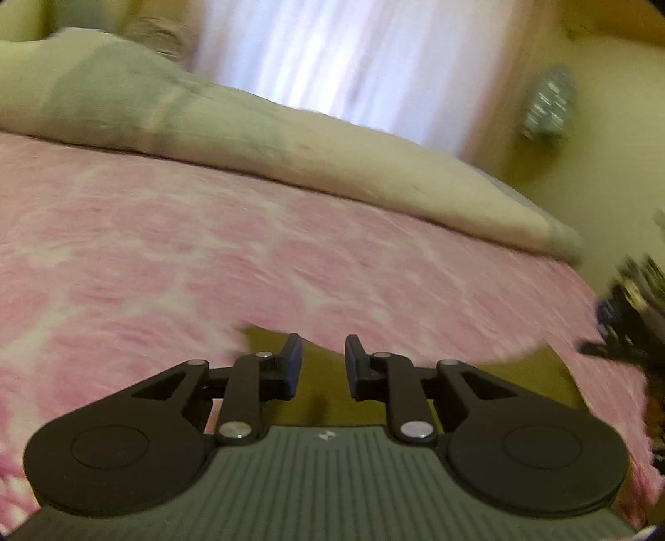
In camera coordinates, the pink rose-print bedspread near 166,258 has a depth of 1 ft.
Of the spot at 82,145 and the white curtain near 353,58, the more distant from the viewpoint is the white curtain near 353,58.
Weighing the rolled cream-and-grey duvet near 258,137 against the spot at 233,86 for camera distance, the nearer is the rolled cream-and-grey duvet near 258,137.
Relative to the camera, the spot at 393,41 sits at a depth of 5 ft.
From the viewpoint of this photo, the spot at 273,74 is 5 ft away.
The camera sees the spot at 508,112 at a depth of 5 ft.
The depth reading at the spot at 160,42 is 4 ft.
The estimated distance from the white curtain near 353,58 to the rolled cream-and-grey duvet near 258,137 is 4 ft.
